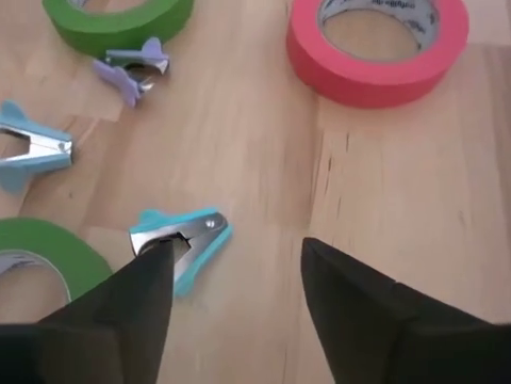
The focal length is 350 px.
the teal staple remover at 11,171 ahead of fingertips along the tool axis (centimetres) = 11.2
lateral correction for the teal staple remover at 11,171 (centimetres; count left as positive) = +13.5
